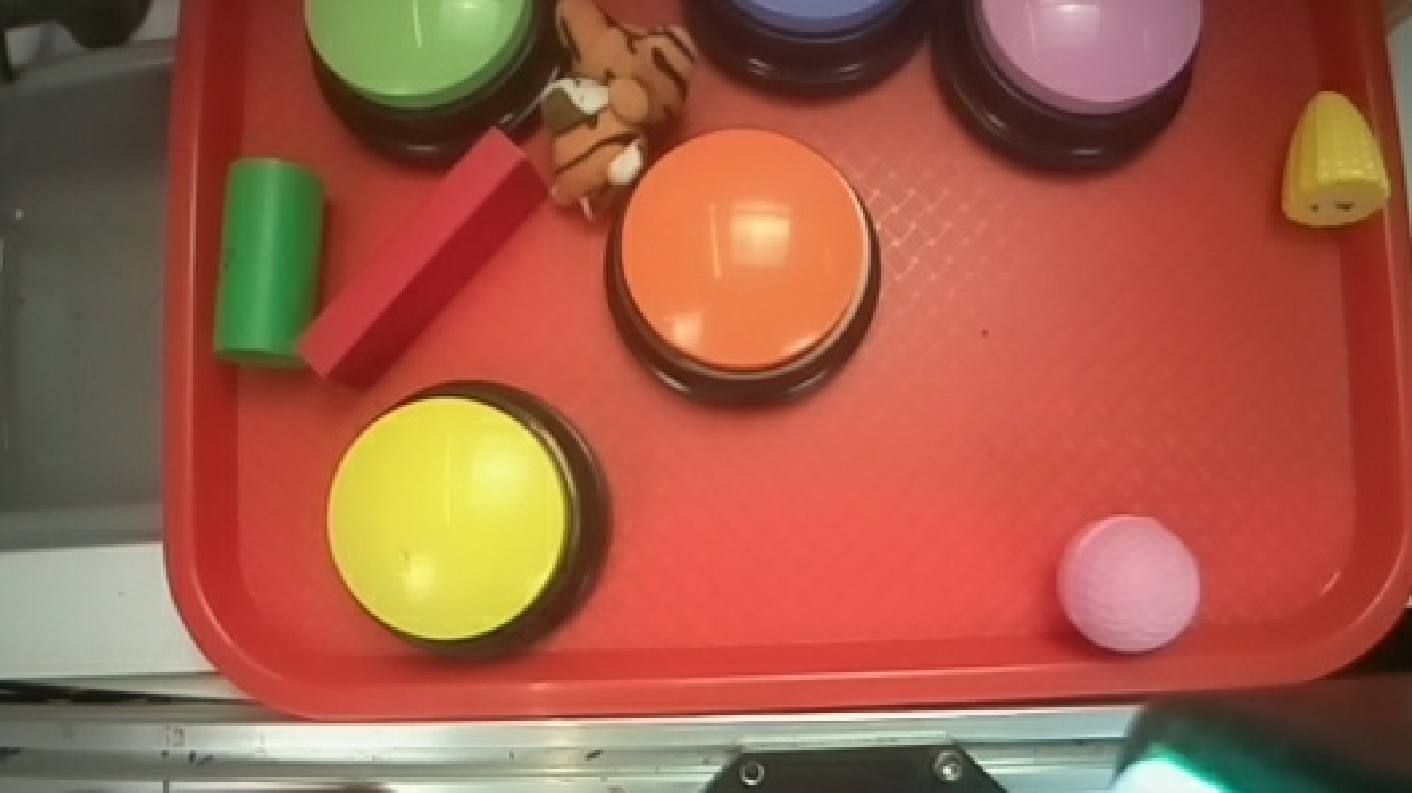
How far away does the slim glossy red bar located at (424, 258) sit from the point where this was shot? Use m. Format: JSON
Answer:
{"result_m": 0.257}
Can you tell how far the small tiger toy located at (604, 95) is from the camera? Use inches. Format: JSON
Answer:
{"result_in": 10.1}
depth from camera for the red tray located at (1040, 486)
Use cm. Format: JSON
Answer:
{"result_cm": 28.7}
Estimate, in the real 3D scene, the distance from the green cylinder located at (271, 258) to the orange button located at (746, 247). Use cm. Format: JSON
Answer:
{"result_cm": 14.3}
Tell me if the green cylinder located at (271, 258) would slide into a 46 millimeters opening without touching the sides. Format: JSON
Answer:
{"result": true}
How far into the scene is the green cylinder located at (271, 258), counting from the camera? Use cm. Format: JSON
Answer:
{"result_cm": 25.8}
